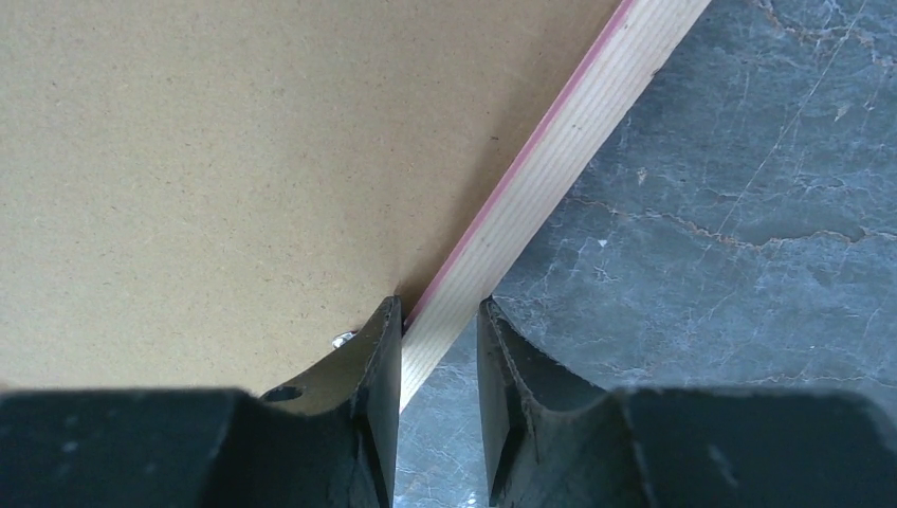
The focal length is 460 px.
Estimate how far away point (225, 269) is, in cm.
15.2
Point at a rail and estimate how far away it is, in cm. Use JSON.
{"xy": [571, 138], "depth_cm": 12.4}
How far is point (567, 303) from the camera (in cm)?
16.2
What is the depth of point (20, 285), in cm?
15.7
